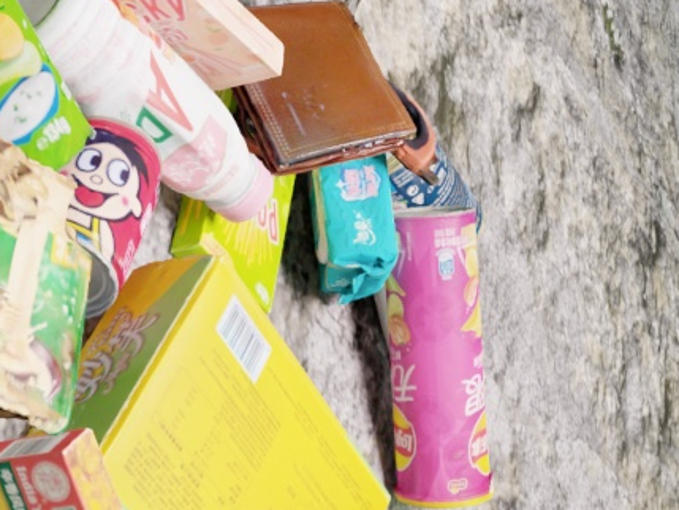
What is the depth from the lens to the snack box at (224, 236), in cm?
94.8
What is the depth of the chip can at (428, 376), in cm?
104.9
